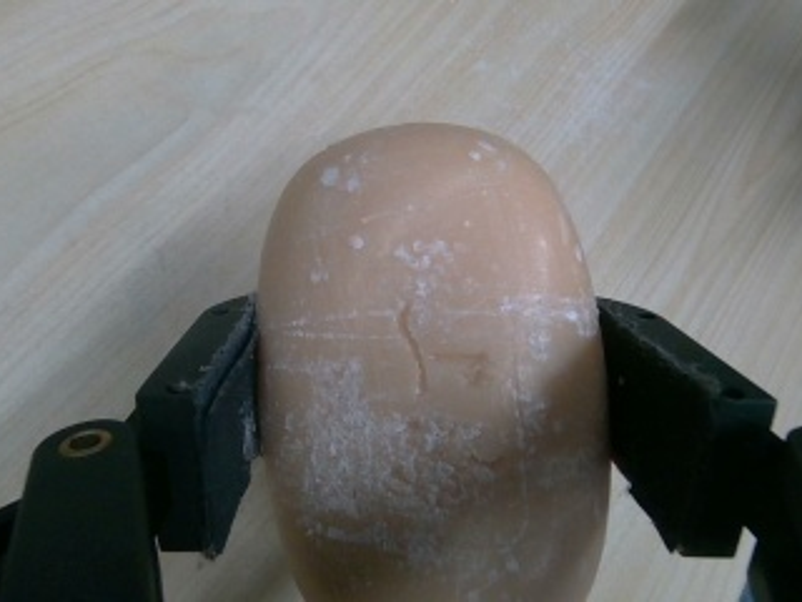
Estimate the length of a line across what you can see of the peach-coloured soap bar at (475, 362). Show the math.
Real span ≈ 5.2 cm
Edges: (262, 367), (601, 360)
Span in pixels = √((601 - 262)² + (367 - 360)²) = 339 px
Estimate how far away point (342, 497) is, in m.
0.078
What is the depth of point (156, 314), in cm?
14.7
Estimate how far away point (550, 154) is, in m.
0.199
